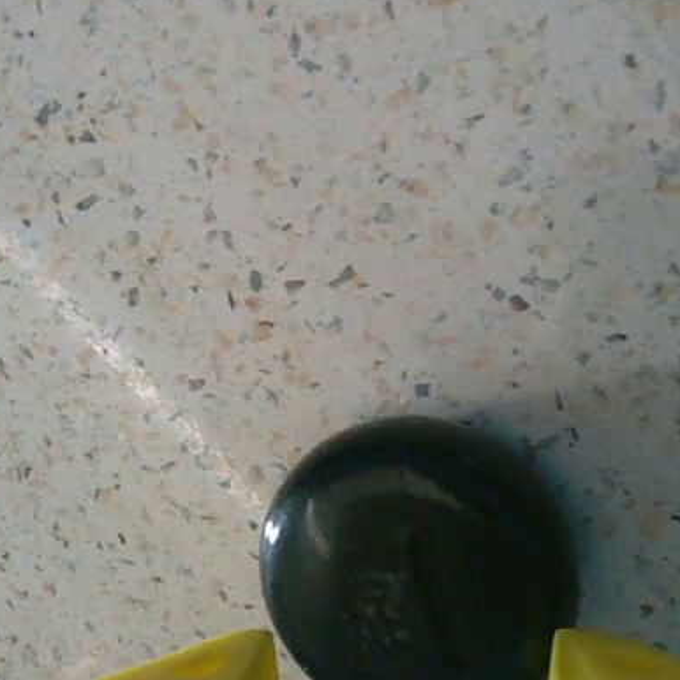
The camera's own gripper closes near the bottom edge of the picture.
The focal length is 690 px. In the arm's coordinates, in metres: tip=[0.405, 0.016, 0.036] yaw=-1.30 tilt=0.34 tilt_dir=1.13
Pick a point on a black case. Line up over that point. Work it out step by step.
Black case: at (418, 571)
Spot straight below the gripper: (418, 649)
Error right in the image ≈ 0.000 m
Error up in the image ≈ 0.012 m
Image right, in the arm's axes = (cos(yaw), sin(yaw)) = (cos(-1.30), sin(-1.30)) = (0.267, -0.964)
Image up, in the arm's axes = (-sin(yaw), cos(yaw)) = (0.964, 0.267)
Move = error right × image right + error up × image up = 0.000 × (0.267, -0.964) + 0.012 × (0.964, 0.267) = (0.012, 0.003) m
Target = tip + move = (0.405, 0.016) + (0.012, 0.003) = (0.417, 0.019) m
Length of the move = √(0.012² + 0.003²) = 0.012 m
Lined up before moving (within 0.02 m)? 0.012 < 0.02, so yes
